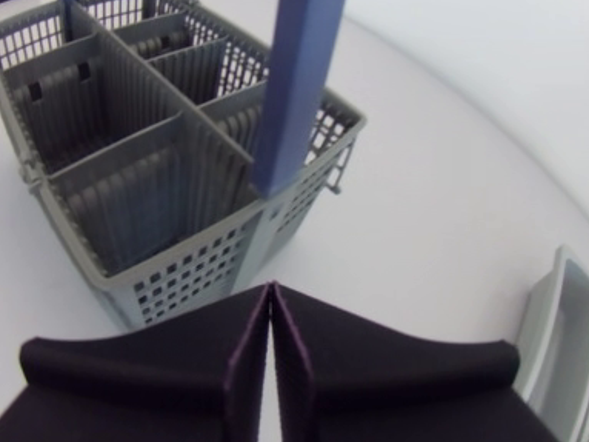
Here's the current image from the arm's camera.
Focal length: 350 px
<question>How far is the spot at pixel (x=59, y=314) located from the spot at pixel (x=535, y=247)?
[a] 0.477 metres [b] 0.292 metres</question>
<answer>a</answer>
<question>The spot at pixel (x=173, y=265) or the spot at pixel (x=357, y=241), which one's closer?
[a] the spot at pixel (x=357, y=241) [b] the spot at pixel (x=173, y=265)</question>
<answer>b</answer>
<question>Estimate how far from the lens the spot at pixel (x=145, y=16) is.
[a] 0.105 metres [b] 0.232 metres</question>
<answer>b</answer>
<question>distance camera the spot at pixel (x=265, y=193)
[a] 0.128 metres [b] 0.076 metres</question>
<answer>a</answer>
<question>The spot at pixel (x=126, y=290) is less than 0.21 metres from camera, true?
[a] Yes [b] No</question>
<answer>a</answer>
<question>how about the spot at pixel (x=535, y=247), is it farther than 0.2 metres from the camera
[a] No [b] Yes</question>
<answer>b</answer>
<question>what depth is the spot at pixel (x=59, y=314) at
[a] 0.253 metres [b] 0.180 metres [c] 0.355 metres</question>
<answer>b</answer>
